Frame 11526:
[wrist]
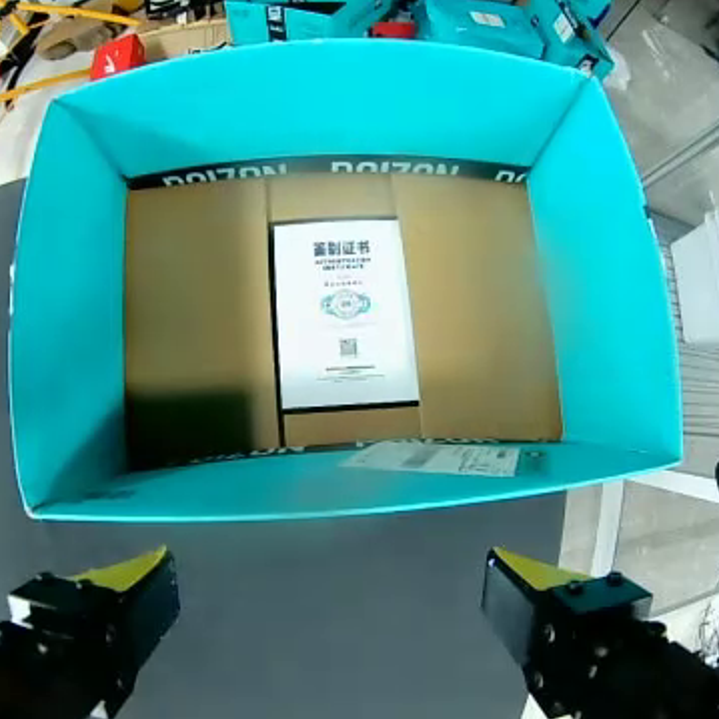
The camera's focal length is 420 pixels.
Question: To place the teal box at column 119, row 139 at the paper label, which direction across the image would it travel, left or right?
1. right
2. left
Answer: 1. right

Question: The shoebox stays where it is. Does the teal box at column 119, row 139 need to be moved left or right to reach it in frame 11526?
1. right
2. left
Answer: 1. right

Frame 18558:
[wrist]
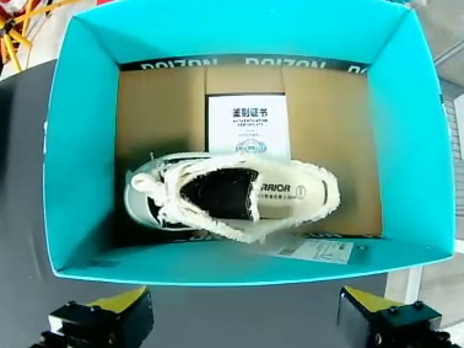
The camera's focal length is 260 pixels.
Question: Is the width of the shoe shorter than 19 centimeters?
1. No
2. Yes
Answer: 2. Yes

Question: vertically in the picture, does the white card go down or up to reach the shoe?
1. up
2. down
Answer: 2. down

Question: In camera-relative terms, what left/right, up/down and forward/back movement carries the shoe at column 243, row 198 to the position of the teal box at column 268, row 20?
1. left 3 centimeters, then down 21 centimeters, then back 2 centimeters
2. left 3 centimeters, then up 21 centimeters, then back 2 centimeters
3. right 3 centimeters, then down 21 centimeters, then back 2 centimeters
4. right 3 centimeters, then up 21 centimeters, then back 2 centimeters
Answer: 4. right 3 centimeters, then up 21 centimeters, then back 2 centimeters

